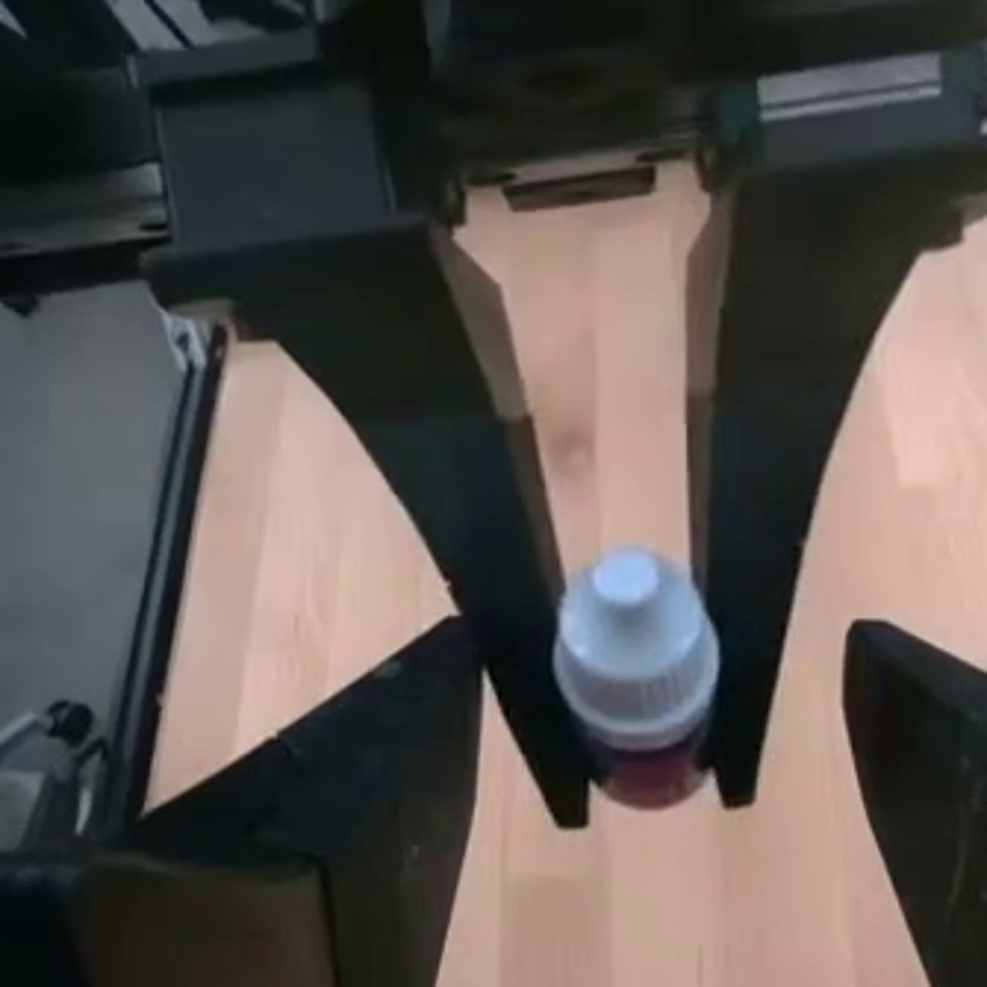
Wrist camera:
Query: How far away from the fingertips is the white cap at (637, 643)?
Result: 0.013 m
